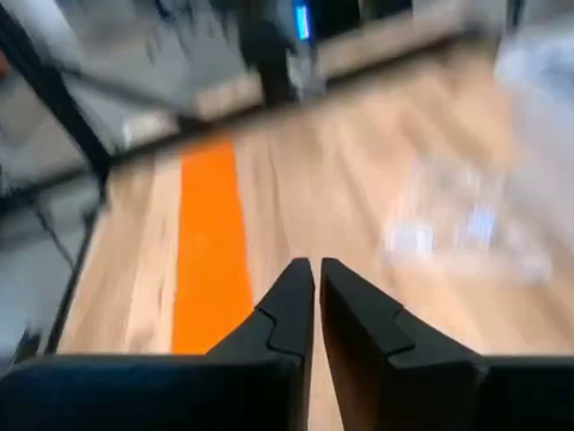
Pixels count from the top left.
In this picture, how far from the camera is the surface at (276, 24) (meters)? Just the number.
0.615
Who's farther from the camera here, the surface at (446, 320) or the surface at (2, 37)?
surface at (2, 37)
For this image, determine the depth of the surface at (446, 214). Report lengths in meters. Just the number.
0.433
